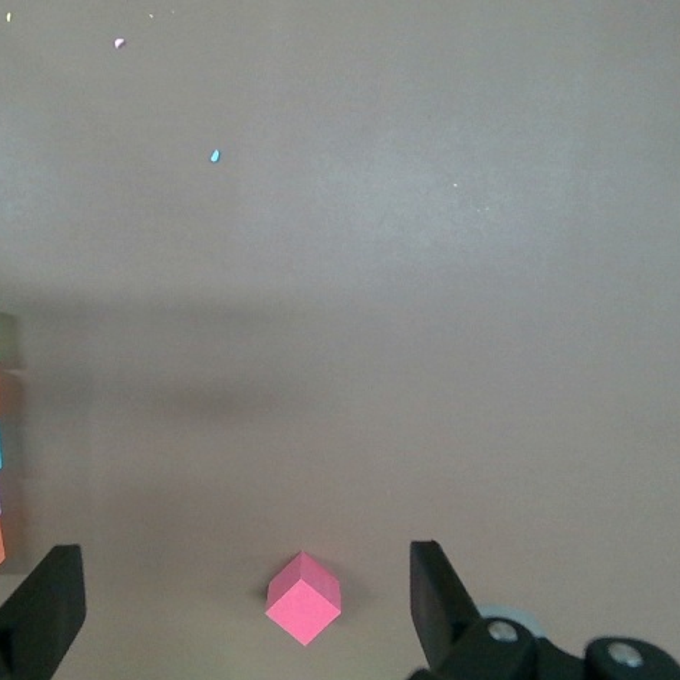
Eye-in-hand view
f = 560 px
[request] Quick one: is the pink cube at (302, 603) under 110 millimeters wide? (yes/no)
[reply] yes
